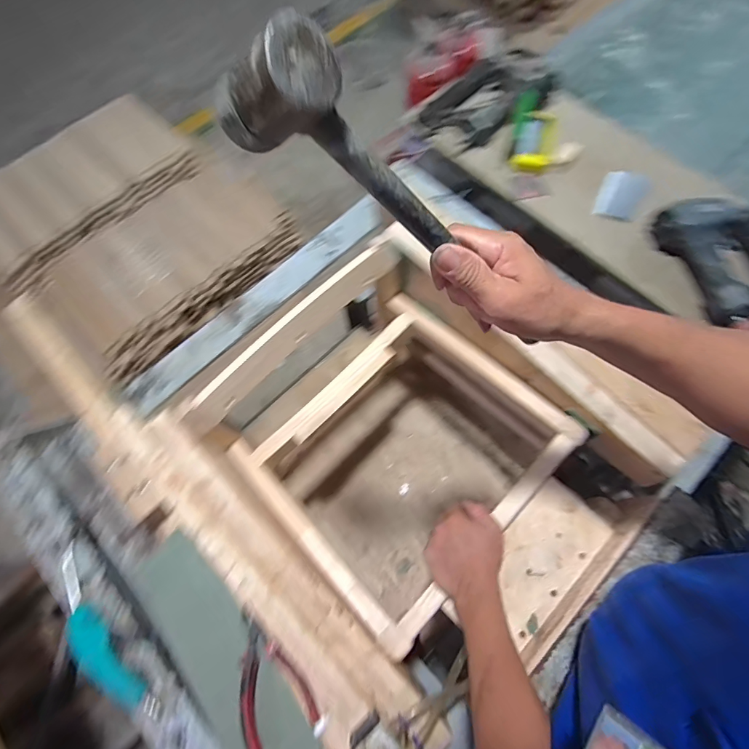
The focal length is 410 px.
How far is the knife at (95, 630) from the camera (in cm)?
52.9
